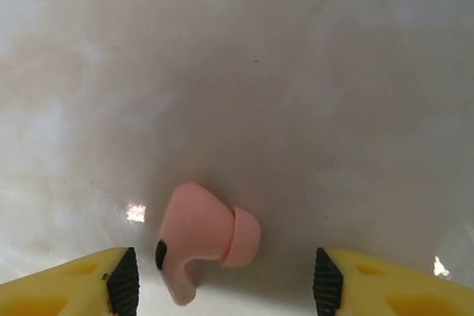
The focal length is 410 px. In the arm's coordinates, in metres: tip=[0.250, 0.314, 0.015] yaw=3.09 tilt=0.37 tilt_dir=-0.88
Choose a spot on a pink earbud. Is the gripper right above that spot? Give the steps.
Pink earbud: pixel (202, 247)
Where the gripper would land: (227, 268)
Gap right in the picture ≈ -0.005 m
Gap up in the picture ≈ 0.006 m
Picture right, in the arm's axes = (cos(yaw), sin(yaw)) = (cos(3.09), sin(3.09)) = (-0.999, 0.052)
Picture up, in the arm's axes = (-sin(yaw), cos(yaw)) = (-0.052, -0.999)
Move = gap right × picture right + gap up × picture up = -0.005 × (-0.999, 0.052) + 0.006 × (-0.052, -0.999) = (0.005, -0.006) m
Target = tip + move = (0.250, 0.314) + (0.005, -0.006) = (0.255, 0.308) m
Distance to move = √(0.005² + (-0.006)²) = 0.008 m
Lined up (within 0.02 m)? 0.008 < 0.02, so yes
